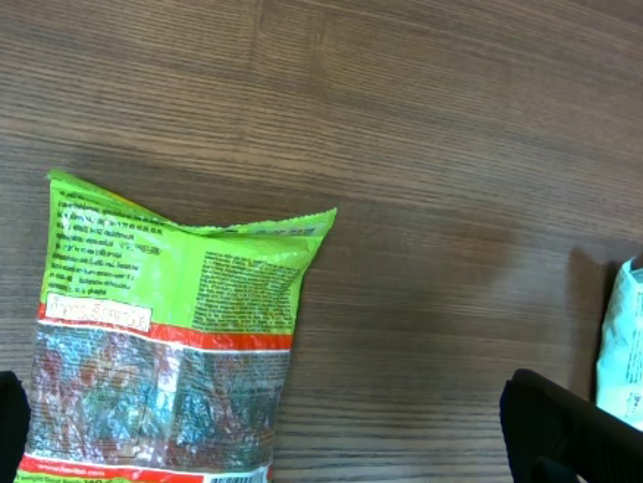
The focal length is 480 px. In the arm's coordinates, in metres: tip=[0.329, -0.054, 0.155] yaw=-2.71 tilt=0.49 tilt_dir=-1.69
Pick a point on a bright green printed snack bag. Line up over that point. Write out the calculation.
Bright green printed snack bag: pixel (169, 295)
Where the gripper would land: (186, 288)
Error right in the picture: about -0.008 m
Error up in the picture: about -0.004 m
Picture right, in the arm's axes = (cos(yaw), sin(yaw)) = (cos(-2.71), sin(-2.71)) = (-0.908, -0.418)
Picture up, in the arm's axes = (-sin(yaw), cos(yaw)) = (0.418, -0.908)
Move = error right * picture right + error up * picture up = -0.008 * (-0.908, -0.418) + (-0.004) * (0.418, -0.908) = (0.006, 0.007) m
Target = tip + move = (0.329, -0.054) + (0.006, 0.007) = (0.335, -0.047) m
Distance to move = sqrt(0.006^2 + 0.007^2) = 0.009 m
Lined up already (within 0.02 m)? 0.009 < 0.02, so yes
